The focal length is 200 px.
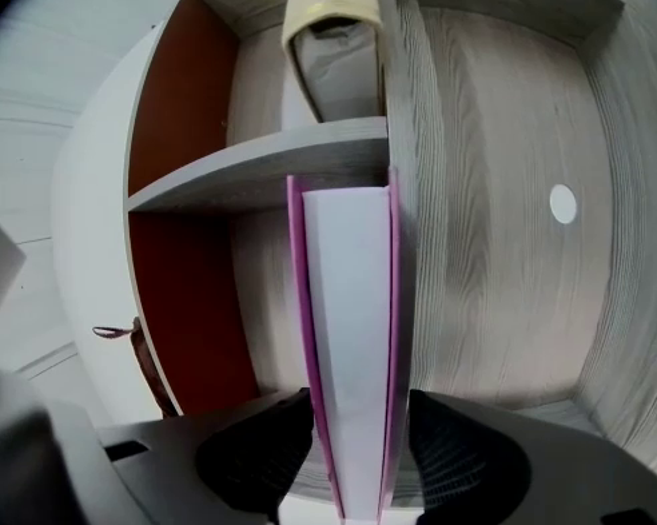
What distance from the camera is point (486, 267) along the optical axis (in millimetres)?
219

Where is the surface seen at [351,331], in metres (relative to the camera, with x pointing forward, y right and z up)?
(0.072, 0.008, -0.026)

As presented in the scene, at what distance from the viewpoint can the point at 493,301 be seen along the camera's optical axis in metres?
0.216

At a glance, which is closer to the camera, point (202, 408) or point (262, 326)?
point (202, 408)

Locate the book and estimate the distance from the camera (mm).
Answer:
[350,338], 72 mm

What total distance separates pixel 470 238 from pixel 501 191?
0.259ft

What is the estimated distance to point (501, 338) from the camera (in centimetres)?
21.3

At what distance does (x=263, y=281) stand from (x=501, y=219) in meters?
0.325

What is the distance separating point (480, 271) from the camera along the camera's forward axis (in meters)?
0.221

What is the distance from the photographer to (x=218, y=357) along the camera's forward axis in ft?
0.739

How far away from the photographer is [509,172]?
200mm

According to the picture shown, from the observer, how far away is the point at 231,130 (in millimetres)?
252

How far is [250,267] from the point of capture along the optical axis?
265 mm

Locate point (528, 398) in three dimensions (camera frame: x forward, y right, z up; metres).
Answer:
(0.196, 0.338, -0.225)

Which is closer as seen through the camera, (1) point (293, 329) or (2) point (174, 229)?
(2) point (174, 229)

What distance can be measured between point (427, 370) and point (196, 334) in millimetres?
303

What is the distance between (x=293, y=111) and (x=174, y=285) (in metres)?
0.240
